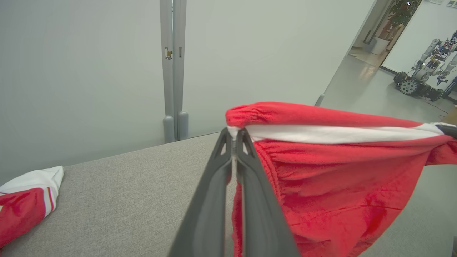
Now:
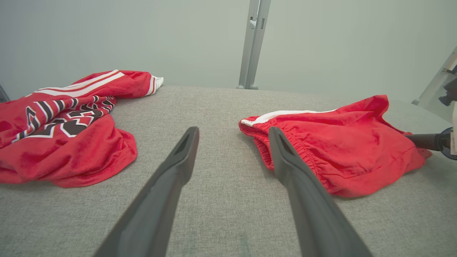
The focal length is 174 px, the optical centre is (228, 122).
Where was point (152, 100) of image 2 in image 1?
[55, 224]
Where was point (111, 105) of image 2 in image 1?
out of view
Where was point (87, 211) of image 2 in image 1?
out of view
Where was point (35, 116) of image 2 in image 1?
out of view
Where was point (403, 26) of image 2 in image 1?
[307, 41]
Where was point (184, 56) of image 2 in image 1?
[87, 99]
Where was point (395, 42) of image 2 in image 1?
[302, 55]
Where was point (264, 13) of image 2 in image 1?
[179, 42]
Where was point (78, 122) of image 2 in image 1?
out of view
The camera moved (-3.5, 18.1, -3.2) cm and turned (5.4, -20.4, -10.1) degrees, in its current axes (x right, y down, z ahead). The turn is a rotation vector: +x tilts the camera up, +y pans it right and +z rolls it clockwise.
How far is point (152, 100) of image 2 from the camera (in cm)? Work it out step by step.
Same point in image 1: (55, 224)
Lens distortion: too large to triangulate
Depth by eye ≈ 33.8 cm
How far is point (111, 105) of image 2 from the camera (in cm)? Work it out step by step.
Same point in image 1: out of view, so can't triangulate
Depth by eye ≈ 30.2 cm
